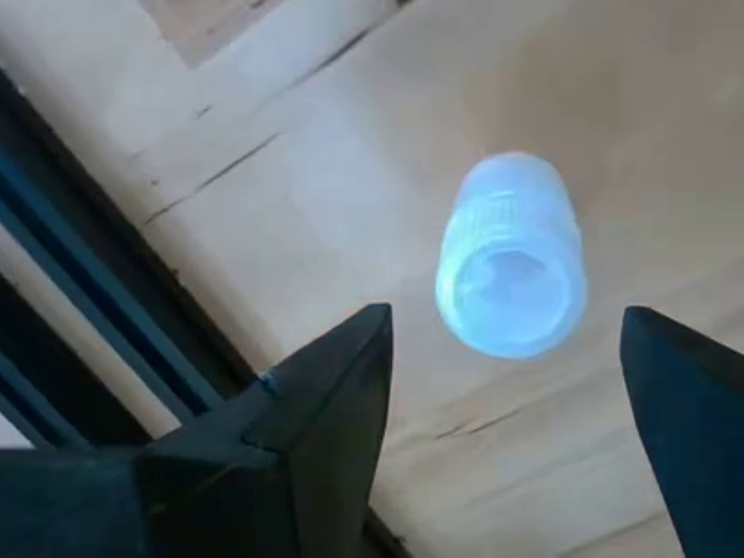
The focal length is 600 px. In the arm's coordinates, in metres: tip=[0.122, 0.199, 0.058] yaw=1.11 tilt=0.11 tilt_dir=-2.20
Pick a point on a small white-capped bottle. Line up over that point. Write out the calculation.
Small white-capped bottle: pixel (509, 255)
Going straight down, the gripper lands at: (520, 306)
Offset right in the image ≈ -0.002 m
Offset up in the image ≈ 0.009 m
Image right, in the arm's axes = (cos(yaw), sin(yaw)) = (cos(1.11), sin(1.11)) = (0.445, 0.896)
Image up, in the arm's axes = (-sin(yaw), cos(yaw)) = (-0.896, 0.445)
Move = offset right · image right + offset up · image up = -0.002 · (0.445, 0.896) + 0.009 · (-0.896, 0.445) = (-0.009, 0.002) m
Goal = tip + move = (0.122, 0.199) + (-0.009, 0.002) = (0.113, 0.201) m
Length of the move = √((-0.009)² + 0.002²) = 0.009 m
Lined up before the move (within 0.02 m)? 0.009 < 0.02, so yes
